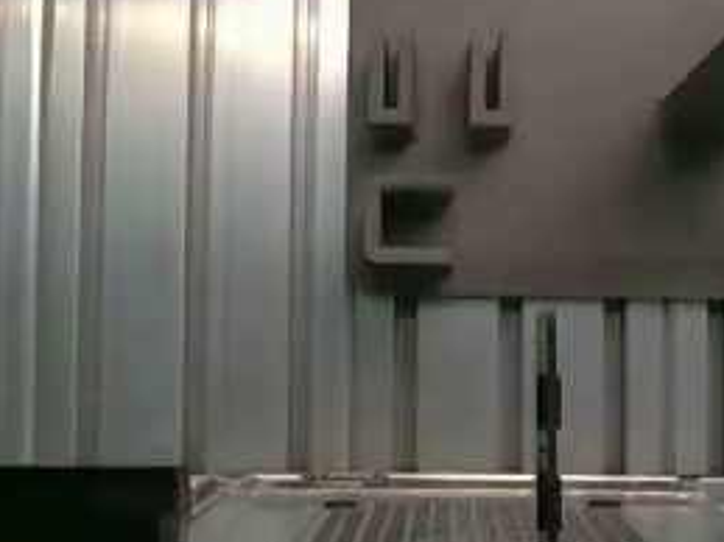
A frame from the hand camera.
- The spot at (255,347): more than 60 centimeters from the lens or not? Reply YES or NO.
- NO.
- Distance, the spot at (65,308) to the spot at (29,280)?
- Roughly 1.7 centimeters.
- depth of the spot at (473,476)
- Roughly 40.7 centimeters.
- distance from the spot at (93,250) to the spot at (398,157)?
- Roughly 11.9 centimeters.
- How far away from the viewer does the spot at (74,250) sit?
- Roughly 42.9 centimeters.
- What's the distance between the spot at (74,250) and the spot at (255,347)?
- Roughly 7.7 centimeters.
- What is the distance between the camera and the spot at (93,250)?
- Roughly 42.8 centimeters.
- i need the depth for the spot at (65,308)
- Roughly 42.8 centimeters.
